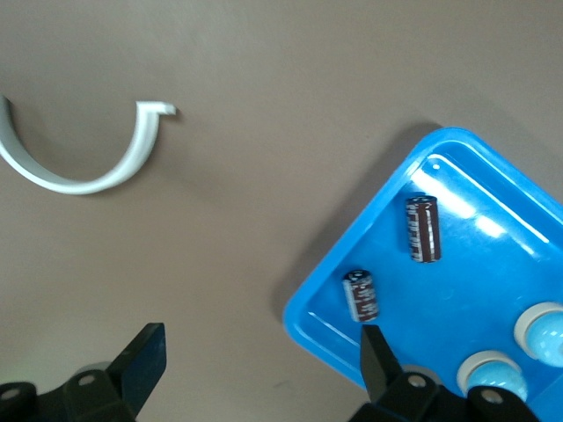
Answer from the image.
xyz of the capacitor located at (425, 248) relative to the camera, in centimeters, axes x right, y down, z forward. (13.5, 3.2, 32.7)
How would the fingertips need to move, in centimeters along the camera axes x right, y down, z forward, to reach the white curved clip? Give x, y, z. (-11.3, -15.9, 14.9)
